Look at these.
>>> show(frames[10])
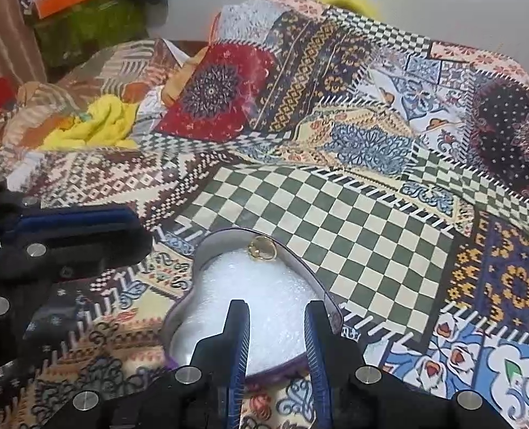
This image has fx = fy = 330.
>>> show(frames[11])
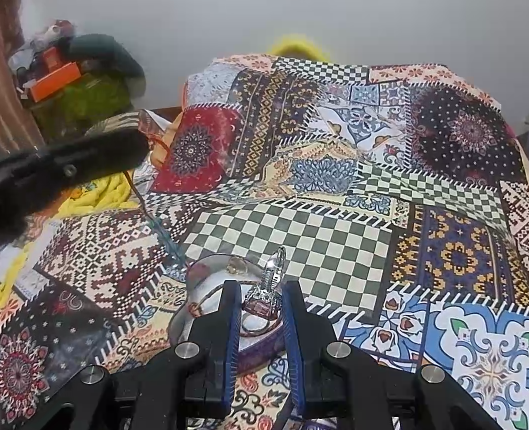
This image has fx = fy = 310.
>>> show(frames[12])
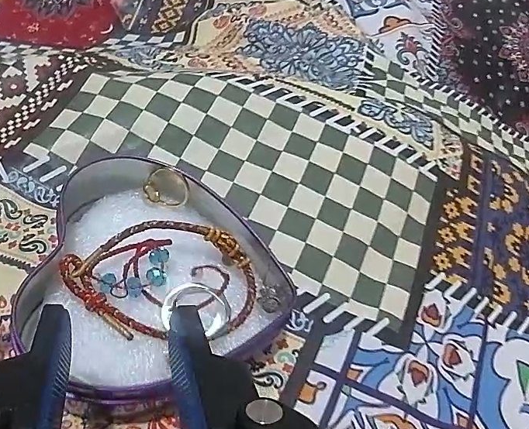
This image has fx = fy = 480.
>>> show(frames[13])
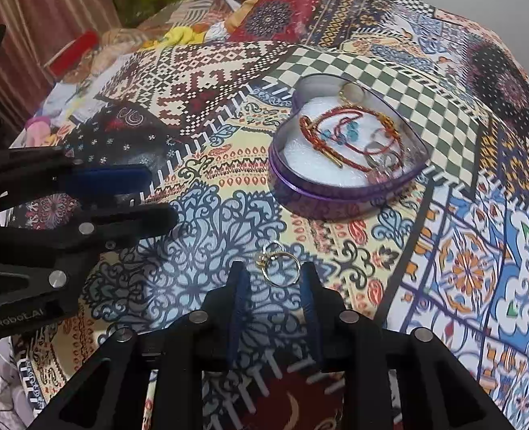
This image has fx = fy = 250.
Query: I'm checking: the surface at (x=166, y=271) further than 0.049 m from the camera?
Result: yes
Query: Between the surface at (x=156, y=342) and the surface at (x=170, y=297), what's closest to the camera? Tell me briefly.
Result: The surface at (x=156, y=342), it seems.
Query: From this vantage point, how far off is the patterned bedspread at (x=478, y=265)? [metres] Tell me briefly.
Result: The camera is 0.122 m from the patterned bedspread at (x=478, y=265).
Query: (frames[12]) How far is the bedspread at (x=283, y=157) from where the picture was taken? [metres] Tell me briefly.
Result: Close to 0.248 m.
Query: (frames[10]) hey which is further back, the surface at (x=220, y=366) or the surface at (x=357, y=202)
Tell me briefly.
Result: The surface at (x=357, y=202) is farther.
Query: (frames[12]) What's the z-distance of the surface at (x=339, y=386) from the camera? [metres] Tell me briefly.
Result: 0.187 m.
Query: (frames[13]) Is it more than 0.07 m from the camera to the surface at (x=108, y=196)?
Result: yes
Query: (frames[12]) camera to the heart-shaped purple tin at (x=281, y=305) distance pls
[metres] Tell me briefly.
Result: Around 0.171 m.
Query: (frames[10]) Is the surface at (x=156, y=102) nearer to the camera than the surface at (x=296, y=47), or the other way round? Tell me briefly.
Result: Should be the surface at (x=296, y=47).
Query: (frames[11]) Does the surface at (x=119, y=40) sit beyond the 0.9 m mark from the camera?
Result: yes
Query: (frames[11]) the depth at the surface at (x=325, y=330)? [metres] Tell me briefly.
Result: Somewhere near 0.092 m.
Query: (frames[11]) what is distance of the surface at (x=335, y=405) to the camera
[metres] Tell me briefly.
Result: It's roughly 0.066 m from the lens.
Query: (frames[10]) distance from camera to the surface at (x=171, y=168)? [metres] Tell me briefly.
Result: Approximately 0.302 m.
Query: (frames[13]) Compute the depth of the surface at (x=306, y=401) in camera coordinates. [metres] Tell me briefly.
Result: Estimated at 0.085 m.
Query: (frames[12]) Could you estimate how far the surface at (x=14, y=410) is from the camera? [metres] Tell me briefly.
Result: About 0.071 m from the camera.
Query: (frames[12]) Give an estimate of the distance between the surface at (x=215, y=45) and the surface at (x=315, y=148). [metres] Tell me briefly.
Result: About 0.211 m, straight-line.
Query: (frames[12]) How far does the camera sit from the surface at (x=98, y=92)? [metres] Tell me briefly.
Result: Roughly 0.245 m from the viewpoint.
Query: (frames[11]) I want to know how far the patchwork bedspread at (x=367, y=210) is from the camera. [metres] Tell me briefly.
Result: It's roughly 0.313 m from the lens.
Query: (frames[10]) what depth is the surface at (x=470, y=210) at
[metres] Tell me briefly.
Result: 0.263 m.
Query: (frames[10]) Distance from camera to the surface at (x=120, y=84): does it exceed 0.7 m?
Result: yes
